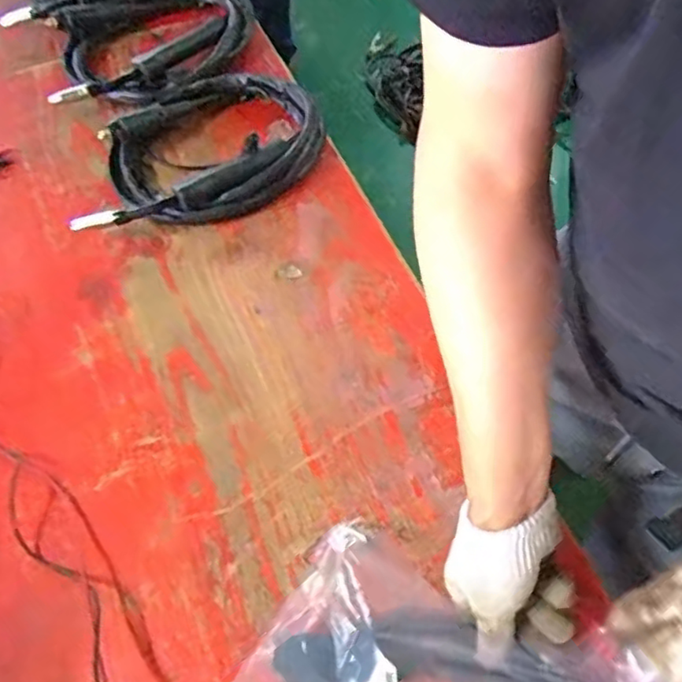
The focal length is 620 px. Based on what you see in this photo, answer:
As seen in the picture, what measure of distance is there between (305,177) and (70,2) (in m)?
0.510

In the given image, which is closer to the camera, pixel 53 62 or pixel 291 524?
pixel 291 524

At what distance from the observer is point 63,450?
64.2 cm

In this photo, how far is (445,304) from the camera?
41.0cm

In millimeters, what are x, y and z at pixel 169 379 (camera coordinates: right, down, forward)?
(-183, 42, 692)

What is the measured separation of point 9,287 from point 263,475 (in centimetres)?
37.5

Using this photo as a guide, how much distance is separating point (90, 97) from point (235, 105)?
19.9 cm

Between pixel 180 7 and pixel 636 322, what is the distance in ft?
2.994

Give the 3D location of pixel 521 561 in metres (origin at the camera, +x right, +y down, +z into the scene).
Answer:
(0.129, 0.157, 0.432)

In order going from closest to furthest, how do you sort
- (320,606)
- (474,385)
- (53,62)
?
(474,385), (320,606), (53,62)

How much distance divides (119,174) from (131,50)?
0.923ft

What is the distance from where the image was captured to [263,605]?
0.556 meters

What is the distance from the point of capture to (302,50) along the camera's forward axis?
193.9cm

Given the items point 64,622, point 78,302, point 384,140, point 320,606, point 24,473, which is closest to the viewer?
point 320,606

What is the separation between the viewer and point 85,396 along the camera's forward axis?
0.681 m

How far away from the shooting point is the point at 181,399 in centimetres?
67.4

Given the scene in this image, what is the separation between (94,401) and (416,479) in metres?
0.348

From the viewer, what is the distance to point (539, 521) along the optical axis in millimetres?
436

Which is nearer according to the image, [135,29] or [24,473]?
[24,473]

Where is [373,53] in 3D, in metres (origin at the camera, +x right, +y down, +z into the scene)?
(0.110, -0.948, 2.029)

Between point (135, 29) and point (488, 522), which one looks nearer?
point (488, 522)

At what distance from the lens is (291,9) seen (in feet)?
6.312

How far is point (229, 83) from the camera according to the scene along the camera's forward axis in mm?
872
